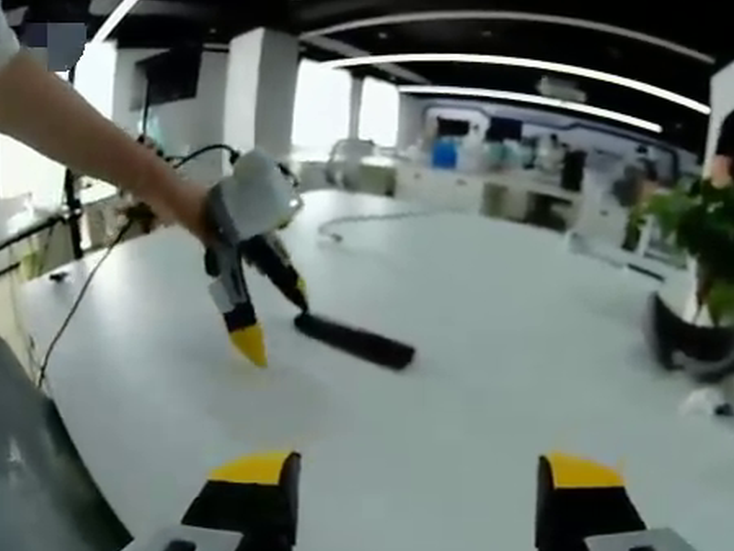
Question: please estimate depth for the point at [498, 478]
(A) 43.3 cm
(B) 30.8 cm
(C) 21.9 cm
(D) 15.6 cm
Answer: C

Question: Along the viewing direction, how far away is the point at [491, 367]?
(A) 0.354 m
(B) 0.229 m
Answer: A

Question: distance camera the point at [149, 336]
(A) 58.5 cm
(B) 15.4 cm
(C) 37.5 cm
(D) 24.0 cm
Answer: C

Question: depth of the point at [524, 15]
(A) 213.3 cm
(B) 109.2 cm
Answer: A

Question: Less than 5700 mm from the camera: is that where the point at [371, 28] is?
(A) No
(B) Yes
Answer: B

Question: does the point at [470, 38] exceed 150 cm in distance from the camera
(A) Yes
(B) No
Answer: A

